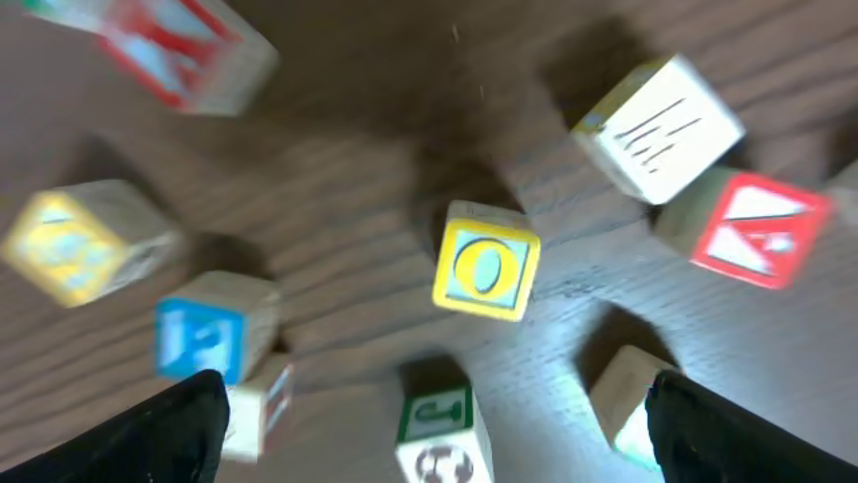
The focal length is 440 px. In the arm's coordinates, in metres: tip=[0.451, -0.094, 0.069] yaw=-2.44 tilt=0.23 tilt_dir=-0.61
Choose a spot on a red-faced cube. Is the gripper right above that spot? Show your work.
Red-faced cube: at (743, 222)
Going straight down, the gripper lands at: (437, 312)
Gap right in the image ≈ 0.089 m
Gap up in the image ≈ 0.032 m
Image right, in the arm's axes = (cos(yaw), sin(yaw)) = (cos(-2.44), sin(-2.44)) = (-0.764, -0.645)
Image up, in the arm's axes = (-sin(yaw), cos(yaw)) = (0.645, -0.764)
Move = gap right × image right + gap up × image up = 0.089 × (-0.764, -0.645) + 0.032 × (0.645, -0.764) = (-0.047, -0.082) m
Goal = tip + move = (0.451, -0.094) + (-0.047, -0.082) = (0.404, -0.176) m
Distance to move = √((-0.047)² + (-0.082)²) = 0.095 m
Lined up (within 0.02 m)? 0.095 ≥ 0.02, so no
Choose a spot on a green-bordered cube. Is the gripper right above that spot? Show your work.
Green-bordered cube: at (443, 442)
Going straight down, the gripper lands at: (437, 312)
Gap right in the image ≈ 0.002 m
Gap up in the image ≈ -0.050 m
Image right, in the arm's axes = (cos(yaw), sin(yaw)) = (cos(-2.44), sin(-2.44)) = (-0.764, -0.645)
Image up, in the arm's axes = (-sin(yaw), cos(yaw)) = (0.645, -0.764)
Move = gap right × image right + gap up × image up = 0.002 × (-0.764, -0.645) + (-0.050) × (0.645, -0.764) = (-0.034, 0.037) m
Goal = tip + move = (0.451, -0.094) + (-0.034, 0.037) = (0.417, -0.057) m
Distance to move = √((-0.034)² + 0.037²) = 0.050 m
Lined up (within 0.02 m)? 0.050 ≥ 0.02, so no
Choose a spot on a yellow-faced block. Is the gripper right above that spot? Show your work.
Yellow-faced block: at (75, 248)
Going straight down, the gripper lands at: (437, 312)
Gap right in the image ≈ -0.122 m
Gap up in the image ≈ 0.018 m
Image right, in the arm's axes = (cos(yaw), sin(yaw)) = (cos(-2.44), sin(-2.44)) = (-0.764, -0.645)
Image up, in the arm's axes = (-sin(yaw), cos(yaw)) = (0.645, -0.764)
Move = gap right × image right + gap up × image up = -0.122 × (-0.764, -0.645) + 0.018 × (0.645, -0.764) = (0.105, 0.065) m
Goal = tip + move = (0.451, -0.094) + (0.105, 0.065) = (0.556, -0.029) m
Distance to move = √(0.105² + 0.065²) = 0.123 m
Lined up (within 0.02 m)? 0.123 ≥ 0.02, so no
